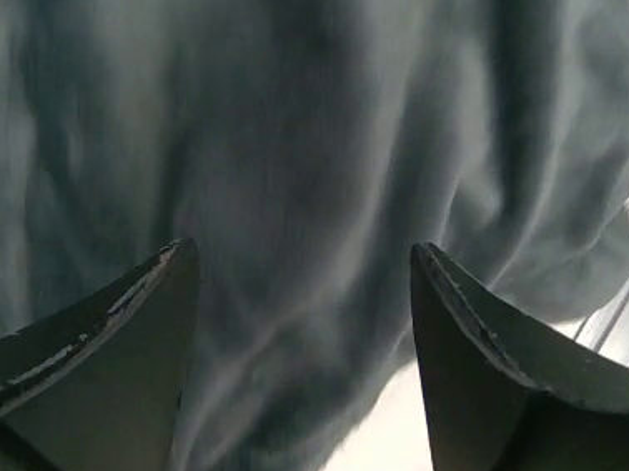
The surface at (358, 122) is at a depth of 185 millimeters.
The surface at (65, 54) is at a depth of 168 millimeters.
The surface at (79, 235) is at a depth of 188 millimeters.
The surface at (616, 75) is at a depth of 213 millimeters.
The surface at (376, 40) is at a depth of 183 millimeters.
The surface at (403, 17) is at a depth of 188 millimeters.
